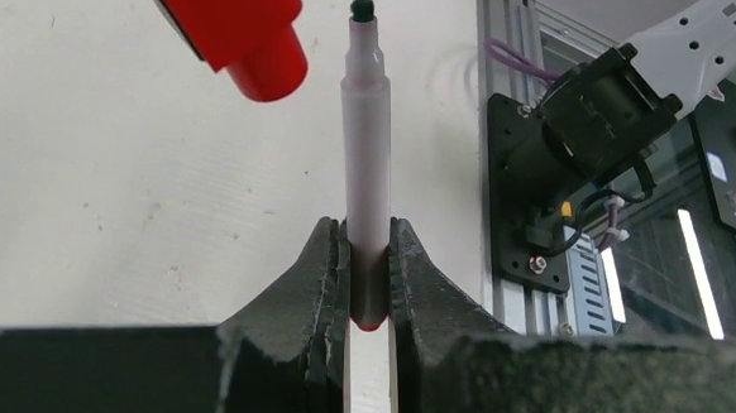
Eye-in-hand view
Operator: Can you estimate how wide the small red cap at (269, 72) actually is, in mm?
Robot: About 12 mm
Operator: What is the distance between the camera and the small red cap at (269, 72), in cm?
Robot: About 9.0 cm
